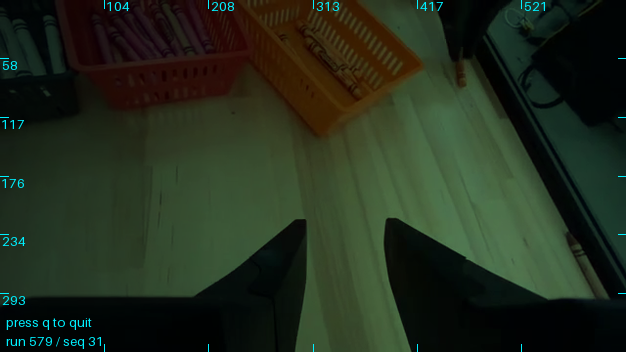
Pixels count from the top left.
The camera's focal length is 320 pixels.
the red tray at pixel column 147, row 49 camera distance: 0.25 m.
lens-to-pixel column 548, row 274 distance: 0.29 m.
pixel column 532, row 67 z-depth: 2.03 m.
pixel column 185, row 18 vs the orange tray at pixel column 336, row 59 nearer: Pixel column 185, row 18.
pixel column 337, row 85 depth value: 0.31 m.
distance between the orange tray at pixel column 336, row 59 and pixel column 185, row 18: 0.15 m.
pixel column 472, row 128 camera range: 0.35 m.
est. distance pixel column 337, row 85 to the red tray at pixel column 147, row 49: 0.17 m.
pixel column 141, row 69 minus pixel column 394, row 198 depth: -0.07 m.
